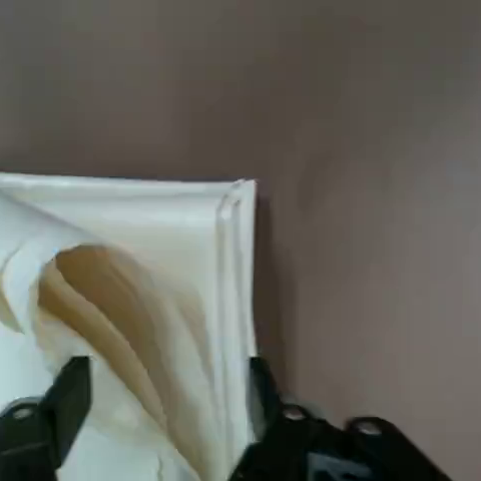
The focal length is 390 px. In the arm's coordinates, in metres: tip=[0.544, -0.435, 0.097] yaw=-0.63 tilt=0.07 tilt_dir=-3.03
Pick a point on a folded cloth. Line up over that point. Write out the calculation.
Folded cloth: at (170, 205)
Spot straight below the gripper: (185, 312)
Gap right in the picture ≈ -0.008 m
Gap up in the picture ≈ 0.061 m
Picture right, in the arm's axes = (cos(yaw), sin(yaw)) = (cos(-0.63), sin(-0.63)) = (0.808, -0.589)
Picture up, in the arm's axes = (-sin(yaw), cos(yaw)) = (0.589, 0.808)
Move = gap right * picture right + gap up * picture up = -0.008 * (0.808, -0.589) + 0.061 * (0.589, 0.808) = (0.029, 0.054) m
Goal = tip + move = (0.544, -0.435) + (0.029, 0.054) = (0.573, -0.381) m
Distance to move = sqrt(0.029^2 + 0.054^2) = 0.061 m
Lined up before the move (within 0.02 m)? 0.061 >= 0.02, so no
